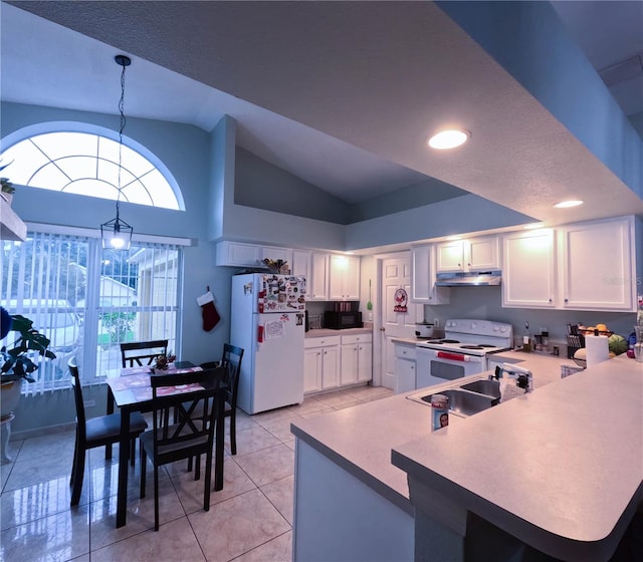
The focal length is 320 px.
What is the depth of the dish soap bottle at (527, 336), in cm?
331.2
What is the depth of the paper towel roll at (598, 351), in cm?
215.0
